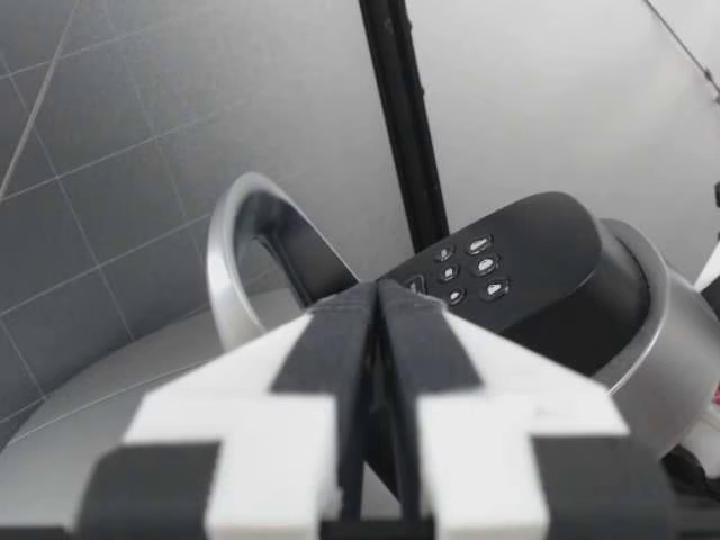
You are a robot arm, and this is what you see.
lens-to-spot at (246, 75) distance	37.5 cm.
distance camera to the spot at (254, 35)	37.2 cm.
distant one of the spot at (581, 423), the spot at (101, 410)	The spot at (101, 410).
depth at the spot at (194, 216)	37.5 cm.
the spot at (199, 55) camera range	35.7 cm.
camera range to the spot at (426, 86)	44.0 cm.
